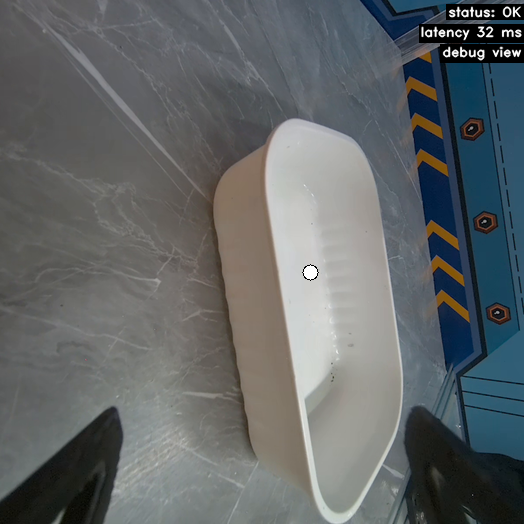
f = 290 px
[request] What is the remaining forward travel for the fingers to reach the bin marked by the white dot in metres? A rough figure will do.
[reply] roughly 0.20 meters
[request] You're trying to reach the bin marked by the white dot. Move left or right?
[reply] right
